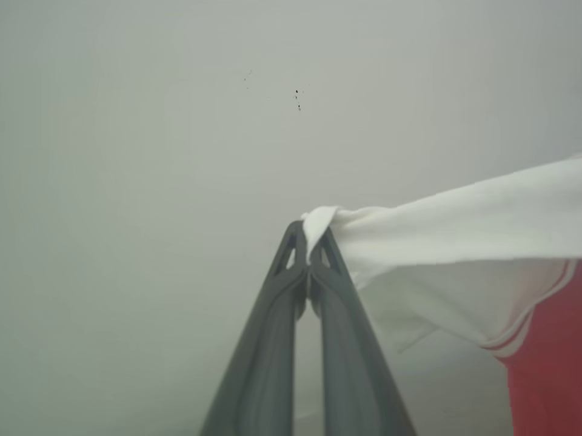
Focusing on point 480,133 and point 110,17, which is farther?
point 480,133

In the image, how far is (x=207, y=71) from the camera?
50.8 centimetres

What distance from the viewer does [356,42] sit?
1.641 feet

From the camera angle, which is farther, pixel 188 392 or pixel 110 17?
pixel 188 392

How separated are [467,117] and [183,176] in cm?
54.1

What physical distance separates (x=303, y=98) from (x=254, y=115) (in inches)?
3.58

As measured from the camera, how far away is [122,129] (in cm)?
52.3

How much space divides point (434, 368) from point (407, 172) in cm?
35.9

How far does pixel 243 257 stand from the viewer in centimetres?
57.5

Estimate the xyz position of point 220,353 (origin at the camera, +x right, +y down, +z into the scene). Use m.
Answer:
(-0.141, 0.277, 0.623)

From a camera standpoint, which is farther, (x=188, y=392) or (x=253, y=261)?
(x=188, y=392)

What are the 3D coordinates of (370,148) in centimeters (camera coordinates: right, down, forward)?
(14.9, -13.0, 54.0)

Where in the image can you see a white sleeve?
(476,212)

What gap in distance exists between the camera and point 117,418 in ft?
1.989

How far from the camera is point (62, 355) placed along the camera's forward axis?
0.611 metres

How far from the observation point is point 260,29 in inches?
19.14

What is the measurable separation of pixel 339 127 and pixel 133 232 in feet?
1.365

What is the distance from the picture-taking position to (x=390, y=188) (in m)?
0.556
